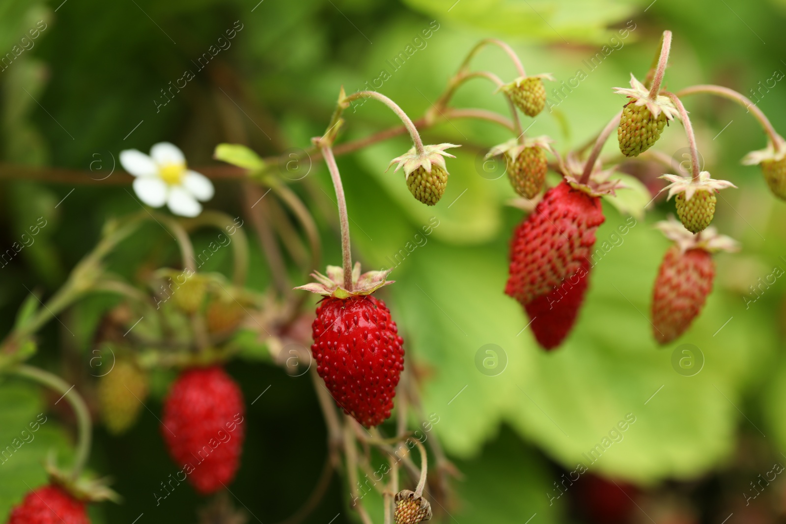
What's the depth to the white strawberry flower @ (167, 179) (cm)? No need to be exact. 16 cm from the camera.
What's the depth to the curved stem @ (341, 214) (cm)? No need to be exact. 12 cm from the camera.
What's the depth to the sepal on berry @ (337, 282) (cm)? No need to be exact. 12 cm from the camera.
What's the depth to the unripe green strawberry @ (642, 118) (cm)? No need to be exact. 11 cm from the camera.
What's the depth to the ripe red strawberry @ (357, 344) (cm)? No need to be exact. 12 cm from the camera.
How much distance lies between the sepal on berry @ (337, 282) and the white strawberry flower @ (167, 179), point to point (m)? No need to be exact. Somewhere around 0.05 m.
